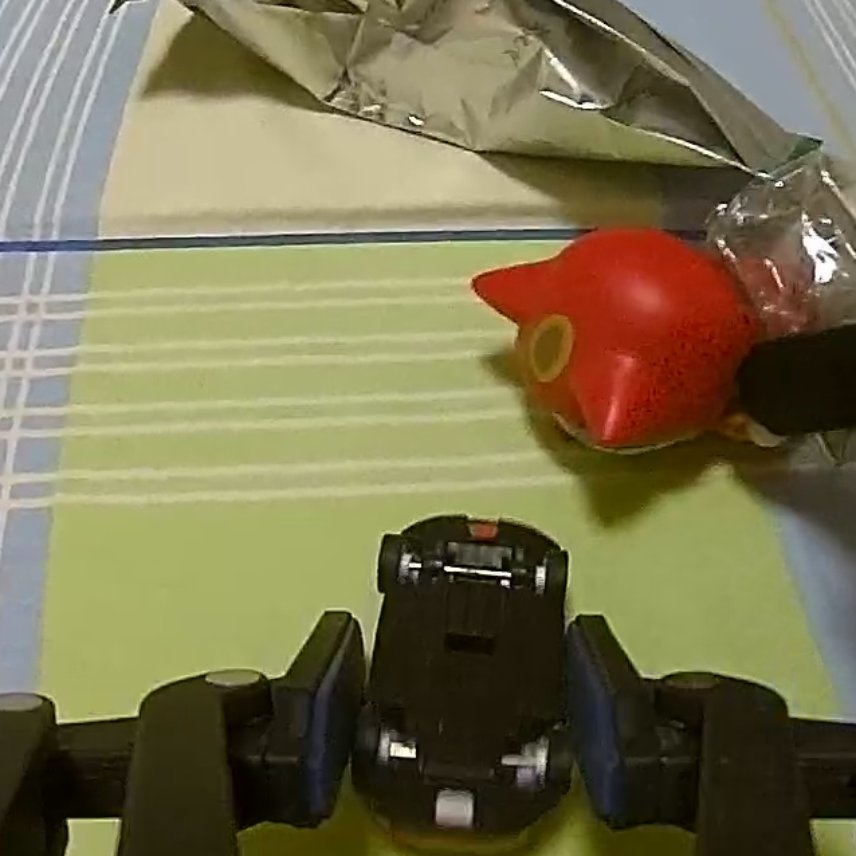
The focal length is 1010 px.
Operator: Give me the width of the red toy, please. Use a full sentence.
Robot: For the red toy, the width is 4.5 cm.
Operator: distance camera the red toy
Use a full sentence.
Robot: From the lens, the red toy is about 18.1 cm away.
